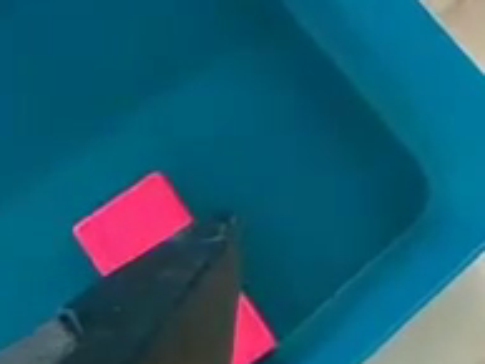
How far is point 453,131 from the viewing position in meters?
0.24

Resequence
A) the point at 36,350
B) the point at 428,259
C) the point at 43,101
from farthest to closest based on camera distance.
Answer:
1. the point at 43,101
2. the point at 428,259
3. the point at 36,350

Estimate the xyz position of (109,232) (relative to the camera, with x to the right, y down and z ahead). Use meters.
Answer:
(-0.037, 0.014, 0.238)

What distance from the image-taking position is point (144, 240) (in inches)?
9.37

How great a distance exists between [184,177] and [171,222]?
0.114 ft

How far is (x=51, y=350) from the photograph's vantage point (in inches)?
2.81

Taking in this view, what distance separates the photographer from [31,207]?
0.27m

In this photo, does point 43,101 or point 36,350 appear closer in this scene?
point 36,350

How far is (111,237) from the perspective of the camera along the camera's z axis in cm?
23.8

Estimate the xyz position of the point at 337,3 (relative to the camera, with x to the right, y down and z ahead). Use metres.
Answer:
(0.031, -0.057, 0.255)

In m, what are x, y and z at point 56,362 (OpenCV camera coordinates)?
(-0.015, 0.014, 0.069)

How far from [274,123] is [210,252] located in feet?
0.60

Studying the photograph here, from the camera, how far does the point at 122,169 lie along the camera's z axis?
27.1cm

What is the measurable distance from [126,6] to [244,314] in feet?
0.37

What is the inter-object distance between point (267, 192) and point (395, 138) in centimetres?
4.7

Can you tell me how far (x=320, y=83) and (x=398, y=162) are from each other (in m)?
0.04

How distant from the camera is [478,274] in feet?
0.89

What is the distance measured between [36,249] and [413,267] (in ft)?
0.39

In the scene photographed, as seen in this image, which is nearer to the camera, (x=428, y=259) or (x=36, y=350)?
(x=36, y=350)

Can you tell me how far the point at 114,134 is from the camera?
27.2cm

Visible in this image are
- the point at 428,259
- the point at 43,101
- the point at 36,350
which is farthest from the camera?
the point at 43,101

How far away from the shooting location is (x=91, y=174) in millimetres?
270
